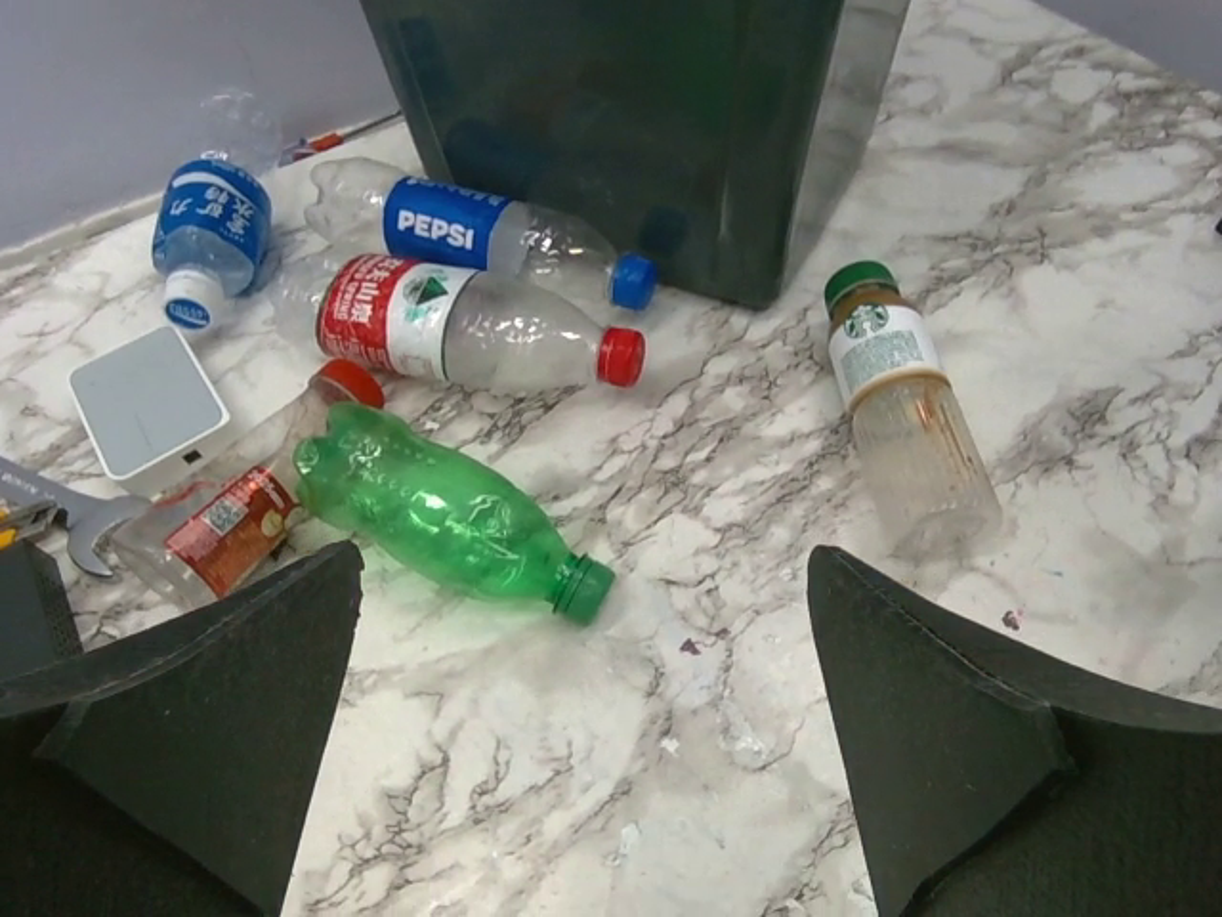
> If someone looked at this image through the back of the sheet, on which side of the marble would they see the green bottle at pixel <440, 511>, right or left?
Right
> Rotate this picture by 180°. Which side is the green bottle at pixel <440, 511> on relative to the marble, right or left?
Right
